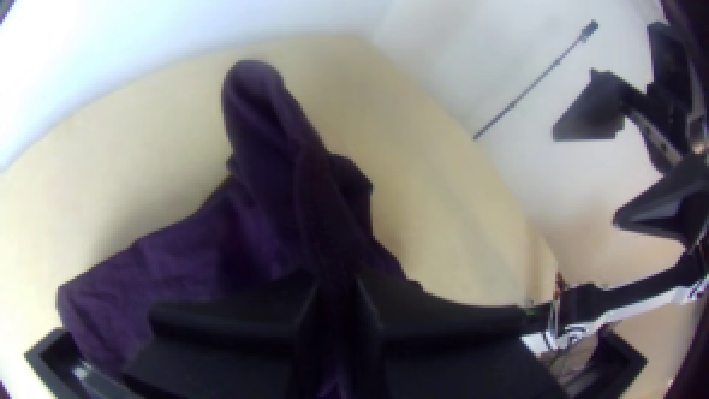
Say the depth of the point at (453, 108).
Depth: 1295 mm.
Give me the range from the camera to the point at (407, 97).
Roughly 449 mm from the viewpoint.
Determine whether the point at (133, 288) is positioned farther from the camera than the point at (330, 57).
No.
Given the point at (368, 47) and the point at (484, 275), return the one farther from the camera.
My answer is the point at (368, 47).
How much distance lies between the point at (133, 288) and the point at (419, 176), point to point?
My estimate is 369 mm.
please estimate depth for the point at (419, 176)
Approximately 352 mm.
